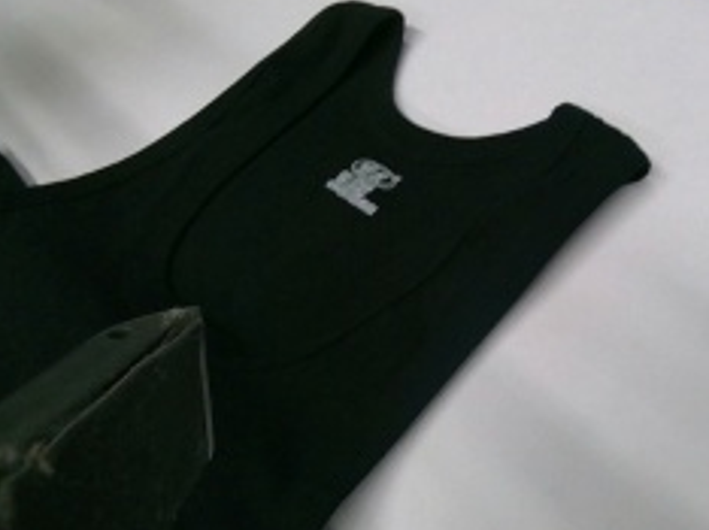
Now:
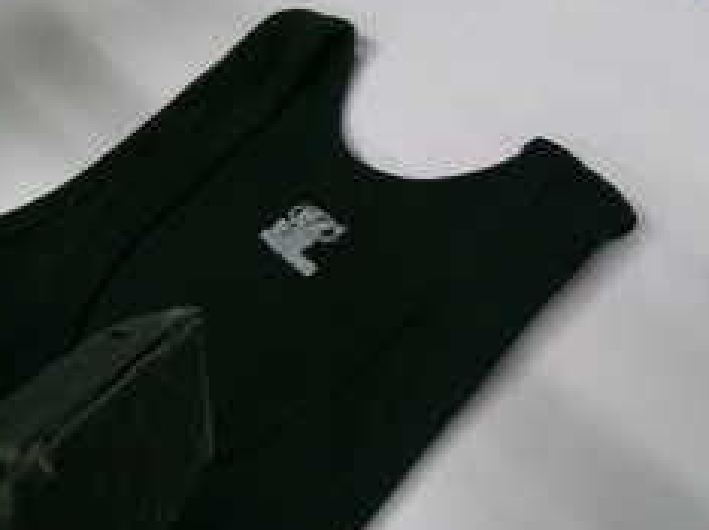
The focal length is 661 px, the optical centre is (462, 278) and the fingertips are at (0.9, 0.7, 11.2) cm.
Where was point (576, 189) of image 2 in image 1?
[597, 144]
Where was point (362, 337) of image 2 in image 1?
[418, 261]
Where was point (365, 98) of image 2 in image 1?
[413, 73]
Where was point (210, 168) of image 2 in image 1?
[280, 130]
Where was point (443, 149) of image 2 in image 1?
[483, 113]
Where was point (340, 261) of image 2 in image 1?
[397, 203]
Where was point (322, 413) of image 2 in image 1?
[386, 321]
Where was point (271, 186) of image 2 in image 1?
[334, 144]
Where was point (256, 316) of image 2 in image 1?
[325, 247]
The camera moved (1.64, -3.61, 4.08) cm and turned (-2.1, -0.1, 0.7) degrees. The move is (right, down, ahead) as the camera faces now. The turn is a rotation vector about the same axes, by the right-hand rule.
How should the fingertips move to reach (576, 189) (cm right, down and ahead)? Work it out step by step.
In image 1: (597, 144)
Lens distortion: small
Without the rotation = (597, 144) rotated by (2.1, 0.1, -0.7) degrees = (598, 117)
Disparity in y = 117 − 189 = -72 px
Pixels from centre = 117 − 278 = -161 px
Depth = (focal length × move down − pixels from centre × move ahead) / disparity = (661 × (-3.61) − (-161) × 4.08) / (-72) = (-2386.21 − (-656.88)) / (-72) = -1729.33 / (-72) = 24.0 cm
Right of the camera = (x − centre x) × depth / focal length = (576 − 462) × 24.0 / 661 = 4.1 cm
Down from the camera = (y − centre y) × depth / focal length = (189 − 278) × 24.0 / 661 = -3.2 cm
From the fingertips = (right, down, depth) − fingertips = (4.1, -3.2, 24.0) − (0.9, 0.7, 11.2) = (3.2, -3.9, 12.8) cm
Between the fingers? no
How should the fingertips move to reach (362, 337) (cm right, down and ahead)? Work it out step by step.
In image 1: (418, 261)
Lens distortion: small
Without the rotation = (418, 261) rotated by (2.1, 0.1, -0.7) degrees = (419, 237)
Disparity in y = 237 − 337 = -100 px
Pixels from centre = 237 − 278 = -41 px
Depth = (focal length × move down − pixels from centre × move ahead) / disparity = (661 × (-3.61) − (-41) × 4.08) / (-100) = (-2386.21 − (-167.28)) / (-100) = -2218.93 / (-100) = 22.2 cm
Right of the camera = (x − centre x) × depth / focal length = (362 − 462) × 22.2 / 661 = -3.4 cm
Down from the camera = (y − centre y) × depth / focal length = (337 − 278) × 22.2 / 661 = 2.0 cm
From the fingertips = (right, down, depth) − fingertips = (-3.4, 2.0, 22.2) − (0.9, 0.7, 11.2) = (-4.3, 1.3, 11.0) cm
Between the fingers? no
